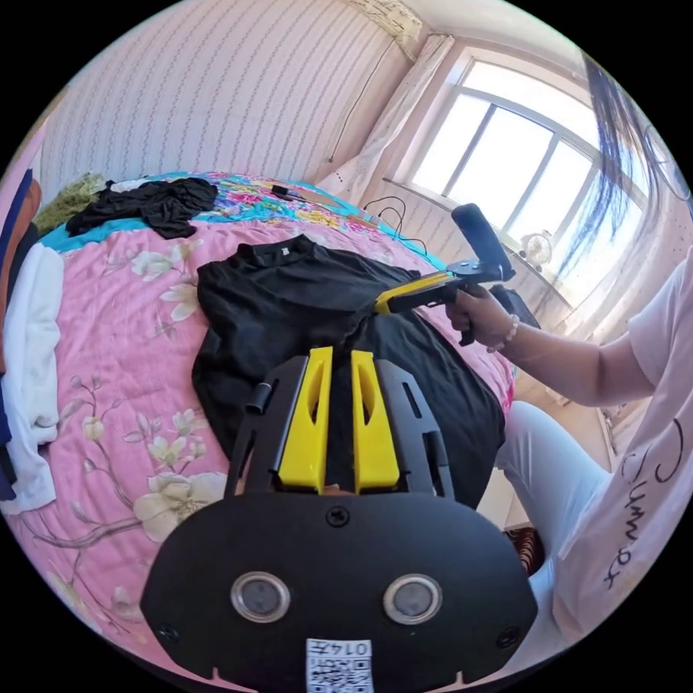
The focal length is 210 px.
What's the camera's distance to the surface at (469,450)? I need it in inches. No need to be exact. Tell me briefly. The surface at (469,450) appears at a camera distance of 12 inches.
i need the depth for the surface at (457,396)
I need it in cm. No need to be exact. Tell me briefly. From the viewpoint of this photo, the surface at (457,396) is 39 centimetres away.
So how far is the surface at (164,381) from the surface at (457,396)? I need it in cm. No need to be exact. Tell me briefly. The distance from the surface at (164,381) to the surface at (457,396) is 49 centimetres.
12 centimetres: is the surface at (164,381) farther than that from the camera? Yes.
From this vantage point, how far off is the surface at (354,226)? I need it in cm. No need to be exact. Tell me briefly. In camera coordinates, the surface at (354,226) has a depth of 112 centimetres.
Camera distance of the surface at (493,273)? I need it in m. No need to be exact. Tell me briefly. The surface at (493,273) has a depth from the camera of 0.23 metres.
